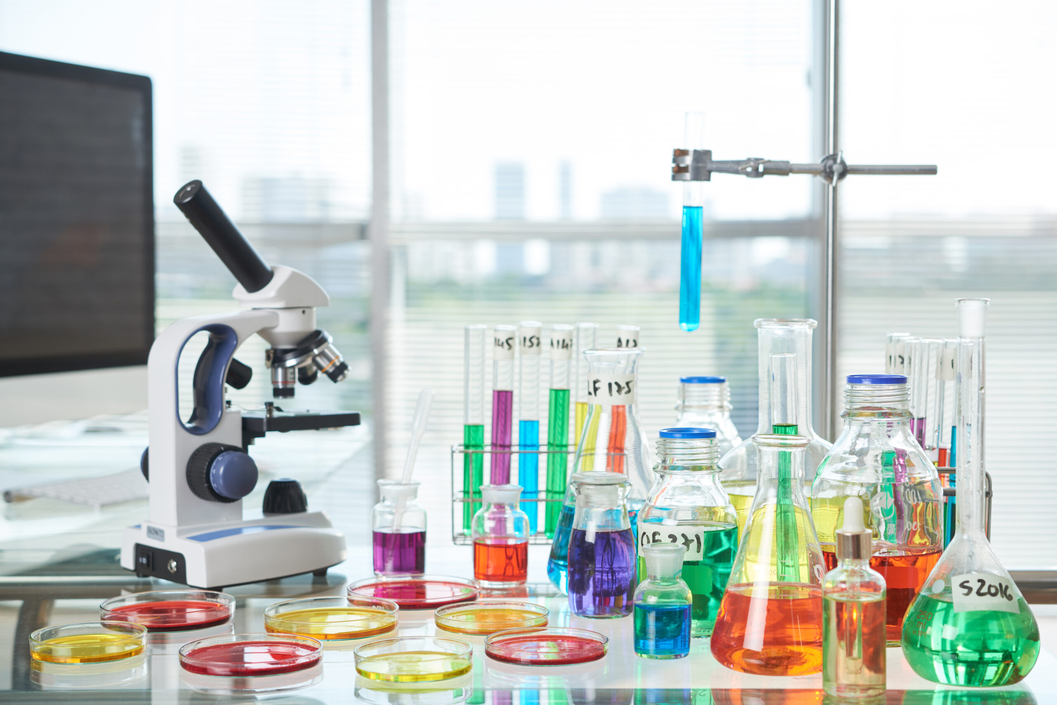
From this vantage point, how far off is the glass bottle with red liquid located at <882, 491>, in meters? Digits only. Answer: 1.064
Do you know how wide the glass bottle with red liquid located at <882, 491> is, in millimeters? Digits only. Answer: 88
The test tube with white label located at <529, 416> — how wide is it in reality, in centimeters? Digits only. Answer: 1.6
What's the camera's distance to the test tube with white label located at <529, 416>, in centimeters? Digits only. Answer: 127.6
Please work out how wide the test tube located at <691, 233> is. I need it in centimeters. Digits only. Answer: 1.3
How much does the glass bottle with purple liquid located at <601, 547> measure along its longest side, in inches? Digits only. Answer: 4.2
